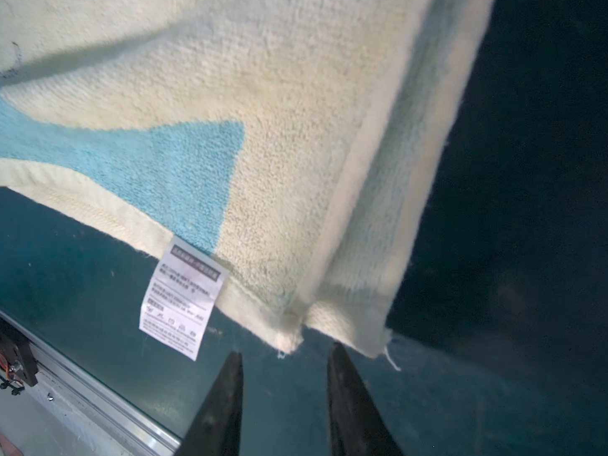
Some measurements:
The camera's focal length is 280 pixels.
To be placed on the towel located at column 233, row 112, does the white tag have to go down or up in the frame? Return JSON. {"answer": "up"}
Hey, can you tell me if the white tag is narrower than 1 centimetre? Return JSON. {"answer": false}
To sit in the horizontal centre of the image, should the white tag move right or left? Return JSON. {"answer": "right"}
